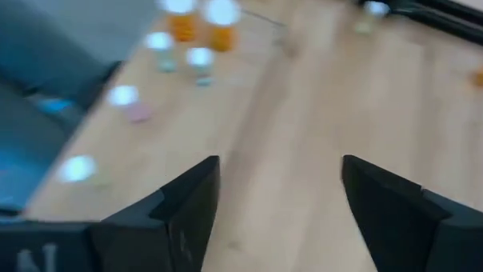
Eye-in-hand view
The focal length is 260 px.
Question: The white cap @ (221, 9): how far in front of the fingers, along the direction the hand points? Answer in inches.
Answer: 11.7 in

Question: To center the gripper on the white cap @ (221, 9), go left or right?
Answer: Left

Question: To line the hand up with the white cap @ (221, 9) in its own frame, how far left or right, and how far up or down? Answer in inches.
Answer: Left 2.4 in / up 3.2 in

